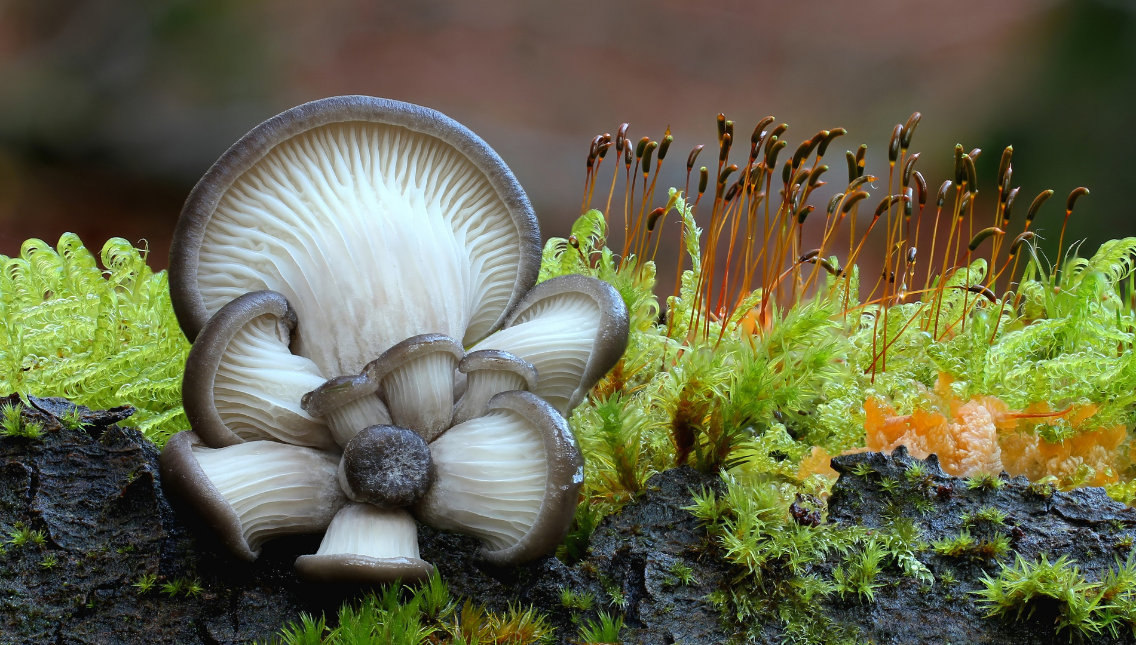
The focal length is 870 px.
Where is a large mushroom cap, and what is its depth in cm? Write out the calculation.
Position in the image: (358, 230)
Opposite edges: (177, 230), (539, 233)
Span in pixels = sqrt((539 - 177)^2 + (233 - 230)^2) = 362 px
Real span ≈ 3.8 cm
Distance from the camera = focal length * real span / span in pixels = 870 * 3.8 / 362 = 9.1 cm
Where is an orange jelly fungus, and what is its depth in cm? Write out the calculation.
Position in the image: (995, 437)
Opposite edges: (802, 464), (1115, 455)
Span in pixels = sqrt((1115 - 802)^2 + (464 - 455)^2) = 313 px
Real span ≈ 3.7 cm
Distance from the camera = focal length * real span / span in pixels = 870 * 3.7 / 313 = 10.3 cm
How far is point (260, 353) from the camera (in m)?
0.086
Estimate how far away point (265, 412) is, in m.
0.084
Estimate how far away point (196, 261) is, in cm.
9.0
